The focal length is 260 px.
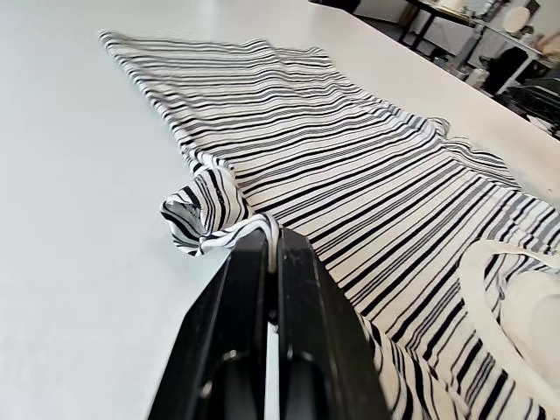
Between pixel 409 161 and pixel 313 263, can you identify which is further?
pixel 409 161

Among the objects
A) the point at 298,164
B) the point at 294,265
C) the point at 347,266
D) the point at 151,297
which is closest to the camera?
the point at 294,265

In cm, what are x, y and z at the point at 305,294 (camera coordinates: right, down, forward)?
(0.6, 1.7, 6.3)

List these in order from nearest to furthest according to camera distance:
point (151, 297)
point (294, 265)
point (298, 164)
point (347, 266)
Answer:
point (294, 265)
point (151, 297)
point (347, 266)
point (298, 164)

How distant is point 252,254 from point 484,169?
0.401 metres

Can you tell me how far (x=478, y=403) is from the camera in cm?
15.0

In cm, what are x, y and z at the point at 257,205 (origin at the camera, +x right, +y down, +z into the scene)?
(-1.9, -1.5, 19.7)

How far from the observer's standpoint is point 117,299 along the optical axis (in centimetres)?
13.1

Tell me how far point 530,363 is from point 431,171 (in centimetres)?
20.6

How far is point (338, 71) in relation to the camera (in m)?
0.438

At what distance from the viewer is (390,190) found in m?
0.258

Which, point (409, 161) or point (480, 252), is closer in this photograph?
point (480, 252)

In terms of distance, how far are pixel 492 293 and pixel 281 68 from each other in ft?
1.198

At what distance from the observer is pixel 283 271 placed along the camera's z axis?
0.229 ft

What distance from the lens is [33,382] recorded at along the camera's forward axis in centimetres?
10.3

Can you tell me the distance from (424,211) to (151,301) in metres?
0.241

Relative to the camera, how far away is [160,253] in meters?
0.151

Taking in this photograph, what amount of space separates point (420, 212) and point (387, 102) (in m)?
0.239

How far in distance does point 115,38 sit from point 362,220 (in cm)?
33.5

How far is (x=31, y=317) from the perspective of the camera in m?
0.117

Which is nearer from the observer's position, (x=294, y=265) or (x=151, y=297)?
(x=294, y=265)

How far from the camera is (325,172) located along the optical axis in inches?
9.71

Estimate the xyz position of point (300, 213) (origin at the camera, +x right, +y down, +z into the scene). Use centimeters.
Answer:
(1.4, -0.8, 20.3)
